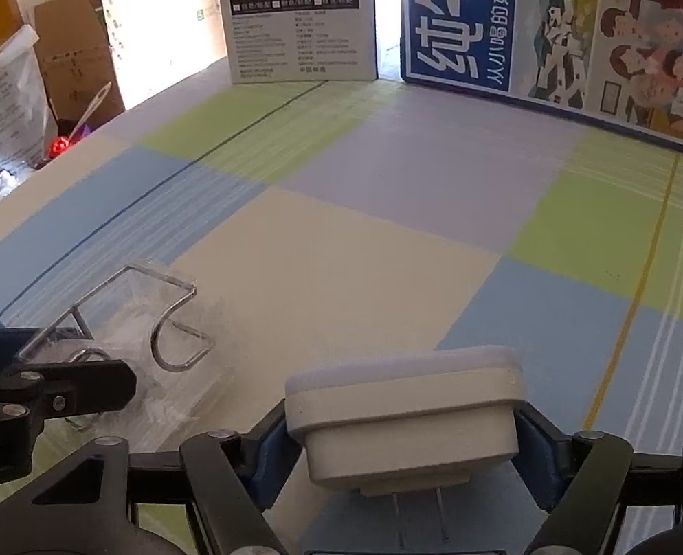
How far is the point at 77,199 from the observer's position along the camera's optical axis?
0.32 m

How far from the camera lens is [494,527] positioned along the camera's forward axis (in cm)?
14.1

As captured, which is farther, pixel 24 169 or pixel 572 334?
pixel 24 169

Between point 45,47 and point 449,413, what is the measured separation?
1.20m

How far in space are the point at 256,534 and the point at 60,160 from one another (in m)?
0.40

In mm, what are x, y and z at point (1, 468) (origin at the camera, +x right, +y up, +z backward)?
(-90, -48, -105)

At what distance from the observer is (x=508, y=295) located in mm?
214

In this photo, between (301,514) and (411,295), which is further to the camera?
(411,295)

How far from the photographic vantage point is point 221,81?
436mm

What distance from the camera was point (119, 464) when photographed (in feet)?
0.26

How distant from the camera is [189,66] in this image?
1108mm

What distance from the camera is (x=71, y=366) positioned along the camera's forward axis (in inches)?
5.89

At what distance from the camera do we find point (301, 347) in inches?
8.12

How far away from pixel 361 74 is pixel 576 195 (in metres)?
0.21

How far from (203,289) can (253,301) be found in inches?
1.12

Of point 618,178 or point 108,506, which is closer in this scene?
point 108,506

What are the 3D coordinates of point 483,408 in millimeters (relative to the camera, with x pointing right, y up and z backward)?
(29, -27, -101)
